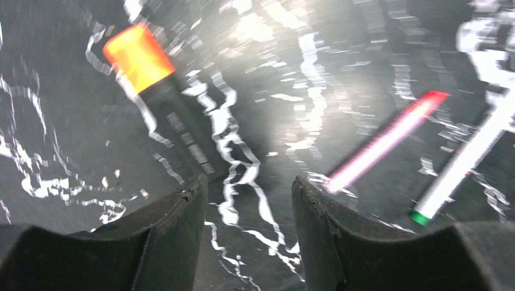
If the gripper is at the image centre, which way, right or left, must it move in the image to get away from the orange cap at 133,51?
right
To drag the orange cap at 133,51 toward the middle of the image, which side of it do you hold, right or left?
right
